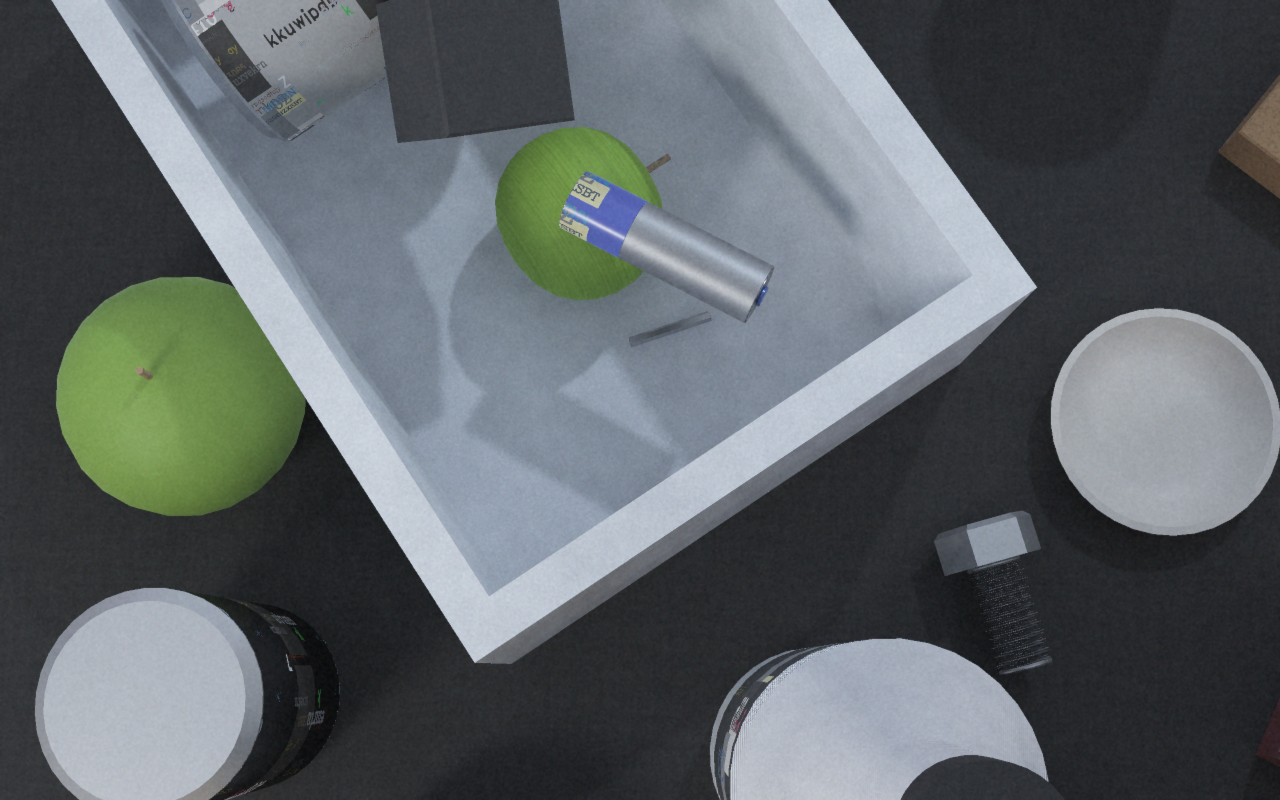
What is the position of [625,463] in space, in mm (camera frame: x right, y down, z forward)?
(-5, 23, 583)

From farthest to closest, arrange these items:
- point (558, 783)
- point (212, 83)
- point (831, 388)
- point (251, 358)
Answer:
point (212, 83)
point (558, 783)
point (251, 358)
point (831, 388)

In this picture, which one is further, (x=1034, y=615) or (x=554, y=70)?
(x=1034, y=615)

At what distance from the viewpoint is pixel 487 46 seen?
47.9 centimetres

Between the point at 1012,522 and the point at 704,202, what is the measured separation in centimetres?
16.5

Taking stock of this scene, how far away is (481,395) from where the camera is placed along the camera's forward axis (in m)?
0.587

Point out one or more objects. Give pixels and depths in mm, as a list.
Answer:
- battery (666, 246): 511 mm
- bolt (999, 582): 555 mm

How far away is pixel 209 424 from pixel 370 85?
127 millimetres

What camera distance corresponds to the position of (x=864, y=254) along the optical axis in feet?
1.858

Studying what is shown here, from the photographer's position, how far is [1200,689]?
570 mm

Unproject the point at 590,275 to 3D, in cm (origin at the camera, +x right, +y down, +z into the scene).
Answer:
(-1.7, -4.3, 54.7)

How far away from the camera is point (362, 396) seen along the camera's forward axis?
1.572 feet

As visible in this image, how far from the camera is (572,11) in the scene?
0.612 meters

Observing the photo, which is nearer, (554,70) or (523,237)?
(554,70)

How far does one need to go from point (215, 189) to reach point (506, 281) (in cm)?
14.0

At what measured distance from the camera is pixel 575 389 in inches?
23.13

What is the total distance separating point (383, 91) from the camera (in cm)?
60.8

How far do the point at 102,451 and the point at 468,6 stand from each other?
0.190 m
